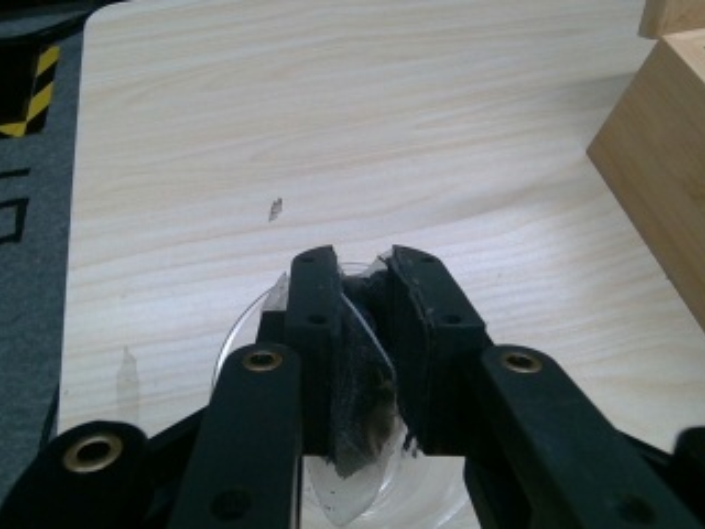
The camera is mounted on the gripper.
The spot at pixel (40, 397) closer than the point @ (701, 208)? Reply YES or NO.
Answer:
NO
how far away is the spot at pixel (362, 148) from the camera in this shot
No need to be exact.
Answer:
Somewhere near 28 cm.
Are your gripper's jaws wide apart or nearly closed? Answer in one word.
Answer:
Closed
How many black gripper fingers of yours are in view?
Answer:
Two fingers
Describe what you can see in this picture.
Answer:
Your black gripper is over a pale wood-grain table, in front of a clear round object, with a light brown wooden object at the right and a grey floor at the left.
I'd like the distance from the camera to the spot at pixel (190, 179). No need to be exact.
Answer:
The camera is 27 cm from the spot at pixel (190, 179).
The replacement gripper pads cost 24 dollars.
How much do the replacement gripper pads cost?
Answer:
24 dollars
